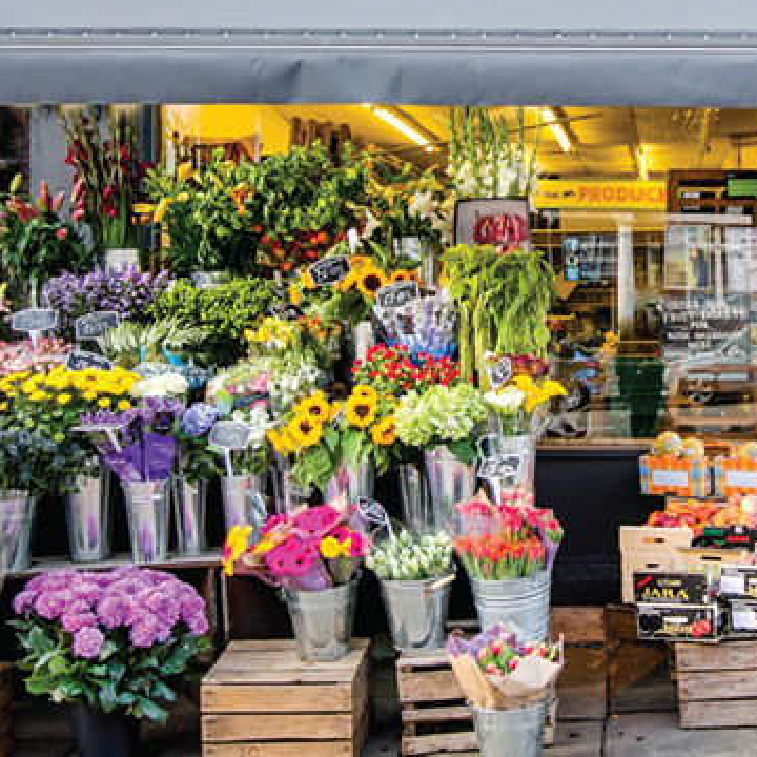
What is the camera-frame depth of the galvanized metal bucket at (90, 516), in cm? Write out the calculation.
Opposite edges: (88, 474), (87, 563)
True span parallel to the image plane ≈ 36.5 cm
Span in pixels = √((88 − 87)² + (563 − 474)²) = 89 px
Focal length ≈ 1260 px
Depth = focal length × true span / span in pixels = 1260 × 36.5 / 89 = 516.7 cm
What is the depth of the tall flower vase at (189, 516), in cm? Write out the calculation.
Opposite edges: (189, 480), (190, 555)
True span parallel to the image plane ≈ 31.4 cm
Span in pixels = √((190 − 189)² + (555 − 480)²) = 75 px
Depth = focal length × true span / span in pixels = 1260 × 31.4 / 75 = 527.5 cm
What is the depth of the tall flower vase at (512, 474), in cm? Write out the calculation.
Opposite edges: (496, 434), (496, 501)
True span parallel to the image plane ≈ 28.0 cm
Span in pixels = 501 − 434 = 67 px
Depth = focal length × true span / span in pixels = 1260 × 28.0 / 67 = 526.6 cm
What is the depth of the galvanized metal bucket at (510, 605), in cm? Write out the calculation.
Opposite edges: (473, 600), (550, 600)
True span parallel to the image plane ≈ 29.3 cm
Span in pixels = 550 − 473 = 77 px
Depth = focal length × true span / span in pixels = 1260 × 29.3 / 77 = 479.5 cm
